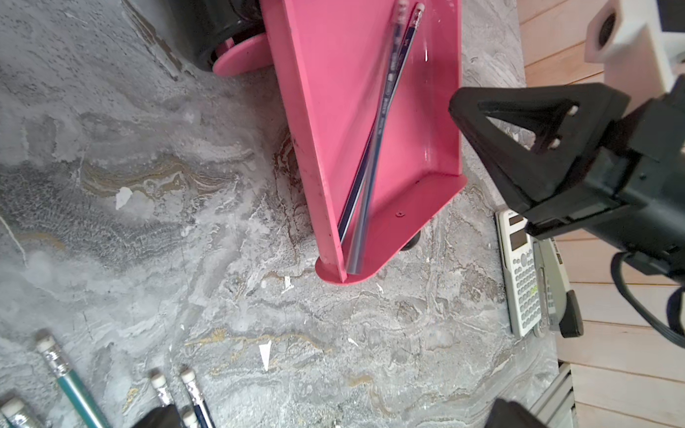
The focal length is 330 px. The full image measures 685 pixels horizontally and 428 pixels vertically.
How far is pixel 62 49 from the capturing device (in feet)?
0.566

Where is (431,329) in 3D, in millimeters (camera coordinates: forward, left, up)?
(353, -96, -117)

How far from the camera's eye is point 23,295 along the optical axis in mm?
152

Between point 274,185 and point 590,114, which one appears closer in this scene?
point 590,114

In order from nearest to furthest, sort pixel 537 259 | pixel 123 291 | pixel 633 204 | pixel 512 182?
1. pixel 633 204
2. pixel 123 291
3. pixel 512 182
4. pixel 537 259

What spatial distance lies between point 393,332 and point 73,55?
0.987ft

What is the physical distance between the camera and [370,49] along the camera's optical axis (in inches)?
9.12

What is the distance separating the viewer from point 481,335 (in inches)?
16.45

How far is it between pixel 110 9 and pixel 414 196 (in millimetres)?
239

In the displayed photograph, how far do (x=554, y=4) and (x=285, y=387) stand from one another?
0.704 meters

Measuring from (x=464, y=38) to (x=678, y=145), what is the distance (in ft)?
1.197

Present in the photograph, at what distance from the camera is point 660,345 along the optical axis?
0.525 metres

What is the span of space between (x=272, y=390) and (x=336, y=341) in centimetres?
6.3

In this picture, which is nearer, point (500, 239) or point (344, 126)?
point (344, 126)

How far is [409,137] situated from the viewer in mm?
291

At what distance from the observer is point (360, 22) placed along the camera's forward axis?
22.0 centimetres

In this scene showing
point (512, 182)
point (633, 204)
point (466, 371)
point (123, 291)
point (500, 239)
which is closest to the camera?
point (633, 204)

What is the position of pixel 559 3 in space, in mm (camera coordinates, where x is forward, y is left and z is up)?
(584, -368, 333)

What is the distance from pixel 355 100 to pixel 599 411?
2.309ft

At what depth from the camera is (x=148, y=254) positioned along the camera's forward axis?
18.8 cm

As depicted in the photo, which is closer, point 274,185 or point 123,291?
point 123,291

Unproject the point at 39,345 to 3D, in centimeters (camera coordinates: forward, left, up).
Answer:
(15.0, 14.3, -5.8)

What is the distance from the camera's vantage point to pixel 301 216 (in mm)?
259
